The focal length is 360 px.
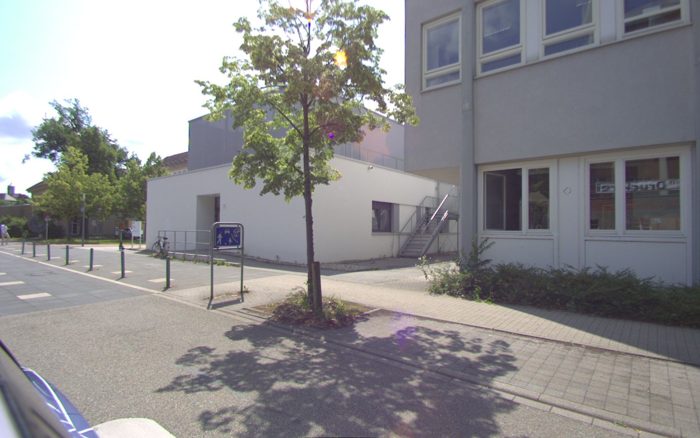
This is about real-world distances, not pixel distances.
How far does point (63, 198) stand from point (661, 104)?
41.4 meters

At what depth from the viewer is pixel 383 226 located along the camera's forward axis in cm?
2026

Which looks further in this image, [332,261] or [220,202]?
[220,202]

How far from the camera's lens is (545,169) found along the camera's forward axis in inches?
399

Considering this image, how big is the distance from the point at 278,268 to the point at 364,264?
3.86m

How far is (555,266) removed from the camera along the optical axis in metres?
7.05

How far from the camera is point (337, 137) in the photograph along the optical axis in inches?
232

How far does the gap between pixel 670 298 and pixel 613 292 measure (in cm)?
74

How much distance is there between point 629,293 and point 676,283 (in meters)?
2.13

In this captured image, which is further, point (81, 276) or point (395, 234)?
point (395, 234)

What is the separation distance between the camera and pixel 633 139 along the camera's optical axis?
7.54 m

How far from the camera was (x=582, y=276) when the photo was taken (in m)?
6.70

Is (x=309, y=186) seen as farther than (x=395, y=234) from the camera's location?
No

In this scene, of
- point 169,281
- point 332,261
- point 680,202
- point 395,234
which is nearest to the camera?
point 680,202

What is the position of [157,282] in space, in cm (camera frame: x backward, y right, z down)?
(-1005, -517, 174)

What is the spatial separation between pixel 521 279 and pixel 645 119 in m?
4.04

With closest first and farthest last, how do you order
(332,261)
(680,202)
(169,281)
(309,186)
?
(309,186) → (680,202) → (169,281) → (332,261)

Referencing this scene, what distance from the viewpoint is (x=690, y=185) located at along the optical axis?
861 centimetres

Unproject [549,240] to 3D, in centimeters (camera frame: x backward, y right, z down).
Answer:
(-865, 489, 53)

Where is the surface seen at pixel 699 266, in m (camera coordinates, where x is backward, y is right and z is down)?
(-7.02, 6.84, 0.91)

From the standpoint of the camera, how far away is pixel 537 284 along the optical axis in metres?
7.17

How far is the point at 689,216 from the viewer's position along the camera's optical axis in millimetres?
7126

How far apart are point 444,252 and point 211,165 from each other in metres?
14.7
